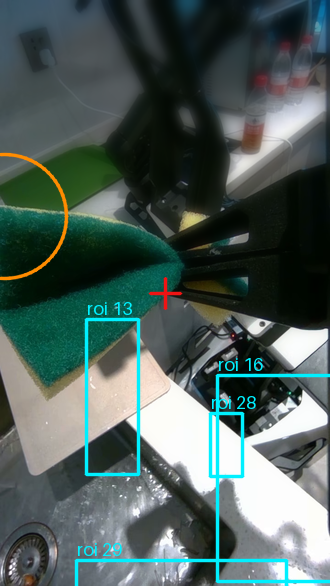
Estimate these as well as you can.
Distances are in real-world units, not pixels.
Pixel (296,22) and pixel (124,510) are 1.557 meters apart.
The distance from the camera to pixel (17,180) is 0.956 meters.
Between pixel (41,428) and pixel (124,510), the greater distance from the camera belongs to pixel (124,510).
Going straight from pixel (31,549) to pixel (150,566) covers 0.230 meters.
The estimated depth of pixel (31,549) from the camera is 0.563 meters.
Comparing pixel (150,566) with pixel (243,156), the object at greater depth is pixel (243,156).
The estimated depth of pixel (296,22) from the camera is 1.044 meters.
